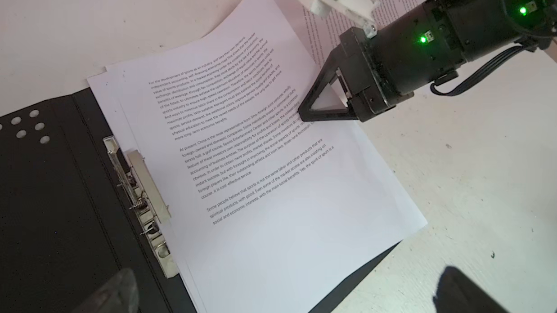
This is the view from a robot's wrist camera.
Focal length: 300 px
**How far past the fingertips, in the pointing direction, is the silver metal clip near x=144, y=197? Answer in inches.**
About 6.2 inches

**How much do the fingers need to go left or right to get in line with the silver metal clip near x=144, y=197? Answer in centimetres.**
12.5 centimetres left

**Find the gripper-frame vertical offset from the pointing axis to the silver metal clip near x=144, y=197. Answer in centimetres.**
9.8 centimetres down

